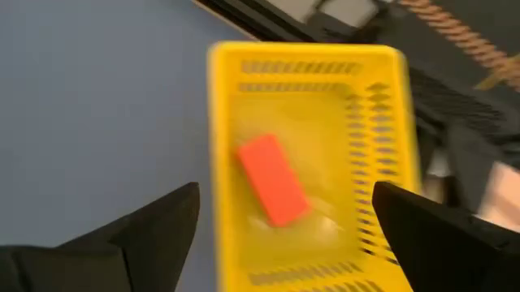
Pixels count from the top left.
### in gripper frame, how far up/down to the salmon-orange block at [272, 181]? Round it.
The up/down offset of the salmon-orange block at [272, 181] from the tool axis, in the gripper's own frame, is 2 centimeters down.

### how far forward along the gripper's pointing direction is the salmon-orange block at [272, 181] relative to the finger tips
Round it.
The approach-axis offset between the TCP and the salmon-orange block at [272, 181] is 5 centimeters.

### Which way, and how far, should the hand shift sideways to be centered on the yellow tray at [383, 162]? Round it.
Compared with the fingertips, the yellow tray at [383, 162] sits off to the side by 7 centimeters right.

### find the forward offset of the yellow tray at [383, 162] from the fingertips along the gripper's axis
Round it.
For the fingertips to be even with the yellow tray at [383, 162], the arm must advance 7 centimeters.

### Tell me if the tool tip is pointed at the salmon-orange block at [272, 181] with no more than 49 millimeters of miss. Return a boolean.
True

